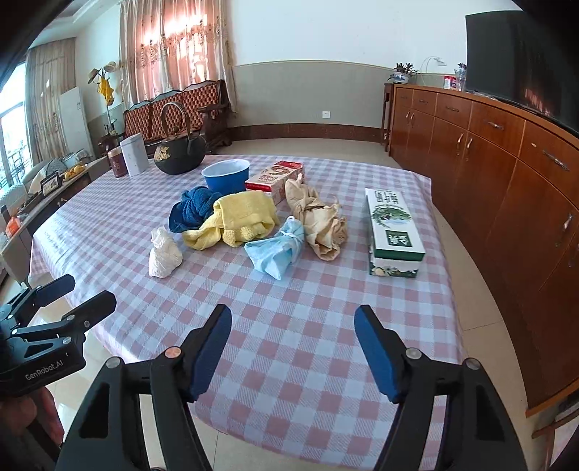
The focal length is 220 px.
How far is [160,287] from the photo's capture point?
0.719 feet

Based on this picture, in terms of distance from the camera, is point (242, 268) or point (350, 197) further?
point (350, 197)

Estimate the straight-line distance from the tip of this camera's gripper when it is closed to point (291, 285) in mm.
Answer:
88

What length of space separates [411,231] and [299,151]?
2028mm

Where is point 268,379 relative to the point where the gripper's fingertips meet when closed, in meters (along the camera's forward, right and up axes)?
(0.018, -0.019, -0.061)

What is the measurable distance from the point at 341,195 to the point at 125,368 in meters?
0.355

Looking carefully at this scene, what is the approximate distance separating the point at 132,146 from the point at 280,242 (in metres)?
0.639

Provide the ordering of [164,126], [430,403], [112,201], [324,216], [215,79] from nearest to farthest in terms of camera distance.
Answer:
1. [430,403]
2. [324,216]
3. [112,201]
4. [164,126]
5. [215,79]

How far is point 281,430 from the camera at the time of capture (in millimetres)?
115

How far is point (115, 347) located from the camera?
16.3cm

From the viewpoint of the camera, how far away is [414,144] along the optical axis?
1386 mm

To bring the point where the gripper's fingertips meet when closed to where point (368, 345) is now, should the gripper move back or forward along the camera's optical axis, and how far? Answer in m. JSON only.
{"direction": "back", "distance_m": 0.039}

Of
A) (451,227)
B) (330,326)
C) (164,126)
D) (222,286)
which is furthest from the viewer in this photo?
(451,227)

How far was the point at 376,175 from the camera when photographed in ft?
1.382

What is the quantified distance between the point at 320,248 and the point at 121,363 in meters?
0.209

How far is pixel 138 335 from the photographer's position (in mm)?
170

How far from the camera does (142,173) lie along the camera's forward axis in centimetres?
56.0

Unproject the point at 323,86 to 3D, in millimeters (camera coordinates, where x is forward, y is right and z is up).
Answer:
(1978, 351, 1824)

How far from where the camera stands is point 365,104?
205.0cm

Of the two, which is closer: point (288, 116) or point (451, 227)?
point (451, 227)

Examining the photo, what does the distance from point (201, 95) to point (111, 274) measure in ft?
8.621

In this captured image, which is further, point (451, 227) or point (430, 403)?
point (451, 227)

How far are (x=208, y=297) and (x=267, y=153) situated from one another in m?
2.048

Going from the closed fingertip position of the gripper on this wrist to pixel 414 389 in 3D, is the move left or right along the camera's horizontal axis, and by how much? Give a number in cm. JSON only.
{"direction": "right", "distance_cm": 3.9}

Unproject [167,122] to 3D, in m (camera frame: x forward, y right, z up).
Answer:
(2.095, -1.530, 1.571)

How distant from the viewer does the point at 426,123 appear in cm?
115.6

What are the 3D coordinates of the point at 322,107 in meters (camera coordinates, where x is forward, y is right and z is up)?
(2.158, 0.348, 1.631)
